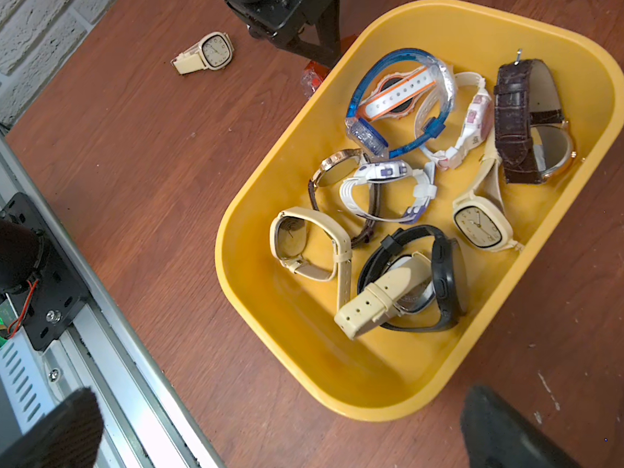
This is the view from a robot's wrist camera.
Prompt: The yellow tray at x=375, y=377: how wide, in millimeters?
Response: 166mm

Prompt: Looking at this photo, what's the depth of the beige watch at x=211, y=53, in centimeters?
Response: 40.6cm

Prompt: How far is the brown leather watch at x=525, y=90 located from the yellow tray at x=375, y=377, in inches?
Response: 7.4in

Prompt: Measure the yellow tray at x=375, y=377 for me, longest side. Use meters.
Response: 0.240m

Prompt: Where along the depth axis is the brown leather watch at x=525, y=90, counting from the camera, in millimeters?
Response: 211mm

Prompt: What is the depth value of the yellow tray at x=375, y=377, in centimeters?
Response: 24.1cm

